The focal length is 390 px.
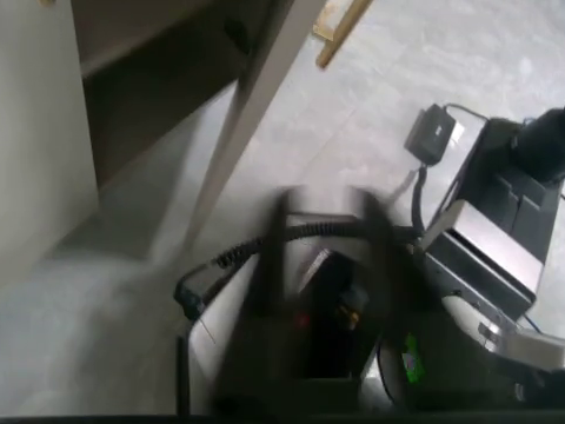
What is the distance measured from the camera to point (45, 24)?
288 millimetres

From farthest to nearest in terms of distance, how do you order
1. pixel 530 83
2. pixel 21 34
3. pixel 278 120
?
pixel 530 83
pixel 278 120
pixel 21 34

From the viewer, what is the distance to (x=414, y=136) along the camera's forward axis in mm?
1136

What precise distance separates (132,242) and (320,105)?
612 millimetres

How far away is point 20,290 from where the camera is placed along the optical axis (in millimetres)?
652

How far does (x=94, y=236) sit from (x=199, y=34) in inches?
17.51

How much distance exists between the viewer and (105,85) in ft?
2.272

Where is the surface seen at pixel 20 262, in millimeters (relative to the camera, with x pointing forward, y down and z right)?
(541, 69, -361)

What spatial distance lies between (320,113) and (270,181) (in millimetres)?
268

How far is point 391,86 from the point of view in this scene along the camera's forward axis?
3.885ft

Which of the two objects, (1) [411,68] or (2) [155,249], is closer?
(2) [155,249]

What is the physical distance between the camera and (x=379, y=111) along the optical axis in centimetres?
113.3

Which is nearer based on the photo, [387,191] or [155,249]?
[155,249]

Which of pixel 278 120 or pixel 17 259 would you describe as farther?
pixel 278 120

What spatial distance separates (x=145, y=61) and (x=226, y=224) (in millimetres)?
356

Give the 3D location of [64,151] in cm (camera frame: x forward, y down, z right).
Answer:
(43.6, -6.7, -24.3)

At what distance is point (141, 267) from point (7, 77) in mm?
497

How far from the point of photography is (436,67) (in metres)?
1.319

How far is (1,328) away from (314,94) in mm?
863

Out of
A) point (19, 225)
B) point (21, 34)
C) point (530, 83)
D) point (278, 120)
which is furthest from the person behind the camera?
point (530, 83)

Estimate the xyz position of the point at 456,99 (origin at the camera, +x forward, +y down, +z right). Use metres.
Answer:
(1.313, -0.393, 0.608)

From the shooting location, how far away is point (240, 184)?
0.890m

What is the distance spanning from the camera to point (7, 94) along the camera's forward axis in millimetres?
305
